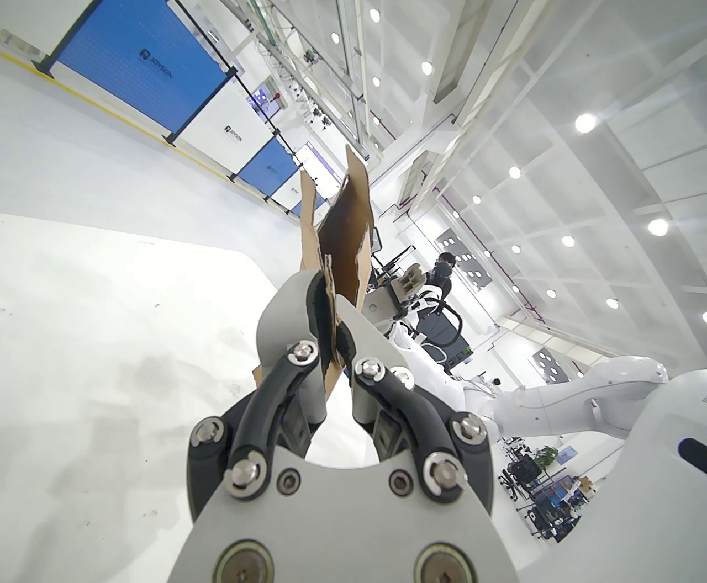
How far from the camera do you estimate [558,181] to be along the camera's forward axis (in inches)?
158.75

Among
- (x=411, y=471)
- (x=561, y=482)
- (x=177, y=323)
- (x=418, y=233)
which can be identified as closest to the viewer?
(x=411, y=471)

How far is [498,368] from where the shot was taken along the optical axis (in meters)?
7.040

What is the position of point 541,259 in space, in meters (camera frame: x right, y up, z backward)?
(4.539, 0.908, -5.930)

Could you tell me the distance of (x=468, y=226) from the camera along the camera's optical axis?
24.903ft

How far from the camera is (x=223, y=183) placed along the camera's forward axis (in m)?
3.823

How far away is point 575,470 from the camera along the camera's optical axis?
5005 mm

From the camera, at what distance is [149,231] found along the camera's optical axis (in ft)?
5.534

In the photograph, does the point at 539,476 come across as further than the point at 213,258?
Yes

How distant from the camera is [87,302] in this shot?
28.7cm

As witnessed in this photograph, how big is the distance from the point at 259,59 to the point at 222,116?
3.798 meters

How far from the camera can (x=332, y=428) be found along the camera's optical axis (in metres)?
0.543

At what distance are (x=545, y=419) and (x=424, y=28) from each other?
5441mm

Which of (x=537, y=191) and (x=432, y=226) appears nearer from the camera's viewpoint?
(x=537, y=191)

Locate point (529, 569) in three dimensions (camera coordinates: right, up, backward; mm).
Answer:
(245, -356, -307)

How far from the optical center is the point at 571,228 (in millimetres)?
4487

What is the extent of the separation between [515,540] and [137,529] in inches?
223.66

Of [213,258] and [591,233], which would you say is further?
[591,233]

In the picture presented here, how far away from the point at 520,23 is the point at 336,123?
16.491ft

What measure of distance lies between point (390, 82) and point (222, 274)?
667.7cm

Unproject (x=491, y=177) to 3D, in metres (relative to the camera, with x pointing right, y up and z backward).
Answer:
(3.040, 2.499, -5.306)

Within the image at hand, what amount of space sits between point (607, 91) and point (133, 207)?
4690 mm

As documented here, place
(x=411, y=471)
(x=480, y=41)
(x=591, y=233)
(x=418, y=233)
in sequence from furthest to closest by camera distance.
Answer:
(x=418, y=233)
(x=591, y=233)
(x=480, y=41)
(x=411, y=471)
